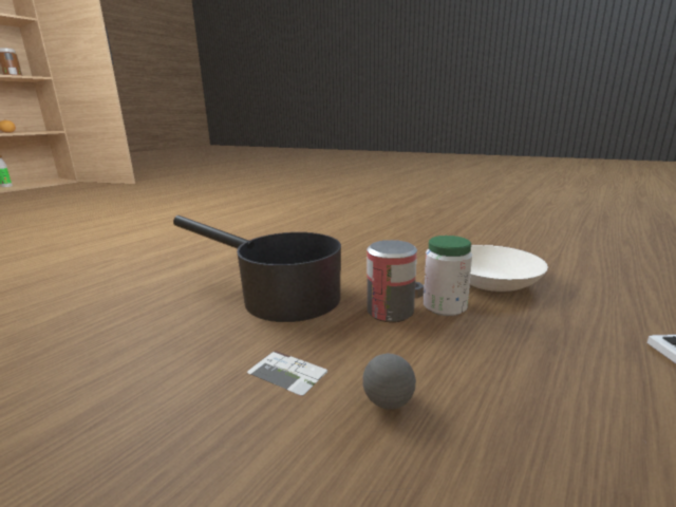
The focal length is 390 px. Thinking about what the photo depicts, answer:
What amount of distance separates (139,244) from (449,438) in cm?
88.4

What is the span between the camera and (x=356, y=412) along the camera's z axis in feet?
1.362

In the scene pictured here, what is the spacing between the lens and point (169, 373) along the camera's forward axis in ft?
1.595

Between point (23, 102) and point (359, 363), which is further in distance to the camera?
point (23, 102)

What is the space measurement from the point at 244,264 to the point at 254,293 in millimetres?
46

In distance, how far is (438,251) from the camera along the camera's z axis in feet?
1.893

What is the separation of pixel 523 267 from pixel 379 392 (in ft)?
1.547

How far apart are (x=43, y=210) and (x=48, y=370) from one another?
3.789 feet

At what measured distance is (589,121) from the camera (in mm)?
2395

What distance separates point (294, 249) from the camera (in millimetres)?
732

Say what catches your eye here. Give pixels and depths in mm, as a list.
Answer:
- can [391,280]: 564 mm
- pot [282,282]: 575 mm
- card [287,372]: 481 mm
- bowl [504,267]: 758 mm

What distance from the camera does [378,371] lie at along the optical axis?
15.73 inches

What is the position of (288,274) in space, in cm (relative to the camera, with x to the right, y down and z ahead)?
(-7.2, 3.0, 57.0)

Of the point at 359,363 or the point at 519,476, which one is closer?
the point at 519,476

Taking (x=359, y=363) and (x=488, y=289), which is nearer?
(x=359, y=363)

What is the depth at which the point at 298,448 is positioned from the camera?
1.221ft

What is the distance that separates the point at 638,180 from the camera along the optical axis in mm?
1695

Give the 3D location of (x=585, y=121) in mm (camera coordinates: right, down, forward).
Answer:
(1525, -810, 2407)
